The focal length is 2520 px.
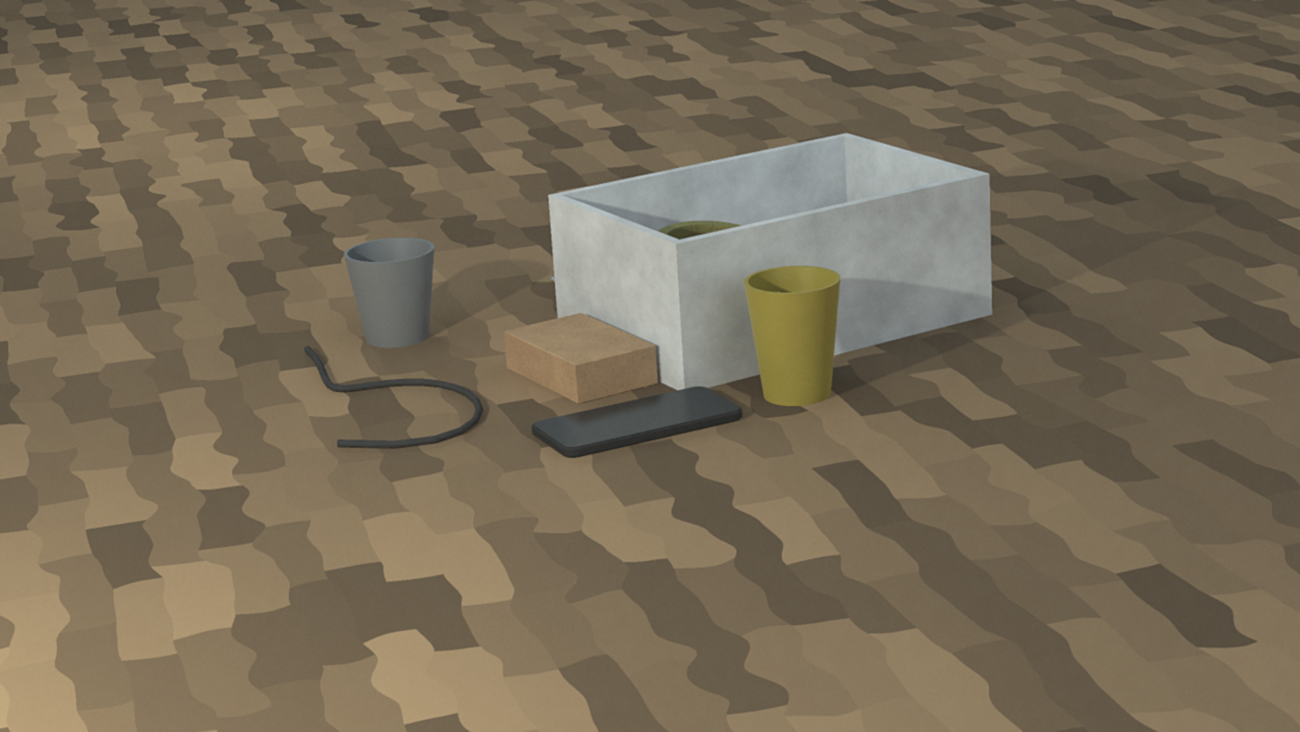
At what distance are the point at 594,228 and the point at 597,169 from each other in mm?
634

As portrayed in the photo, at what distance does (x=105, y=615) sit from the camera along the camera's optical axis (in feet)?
5.272

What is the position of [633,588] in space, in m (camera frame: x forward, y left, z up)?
(1.596, 0.010, -0.141)

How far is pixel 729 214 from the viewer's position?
216.1cm

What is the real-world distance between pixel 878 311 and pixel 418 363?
377 mm

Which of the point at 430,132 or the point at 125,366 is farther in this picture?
the point at 430,132

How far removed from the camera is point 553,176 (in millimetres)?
2627

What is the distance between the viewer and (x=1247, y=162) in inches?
98.74

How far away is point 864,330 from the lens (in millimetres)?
2023

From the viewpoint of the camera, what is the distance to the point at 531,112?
9.576 ft

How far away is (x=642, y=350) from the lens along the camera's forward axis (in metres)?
1.957

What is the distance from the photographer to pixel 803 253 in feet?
6.473

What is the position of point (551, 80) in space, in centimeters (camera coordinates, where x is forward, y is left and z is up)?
(308.4, 12.1, 34.9)

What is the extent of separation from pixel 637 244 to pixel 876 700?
621mm

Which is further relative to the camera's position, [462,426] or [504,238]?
[504,238]

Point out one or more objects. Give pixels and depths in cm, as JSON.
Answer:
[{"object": "box", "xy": [580, 358], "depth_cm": 194.1}, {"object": "phone", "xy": [636, 422], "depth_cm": 186.7}]

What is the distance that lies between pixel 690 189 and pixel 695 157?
53.7 centimetres

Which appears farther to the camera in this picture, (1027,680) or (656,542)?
(656,542)
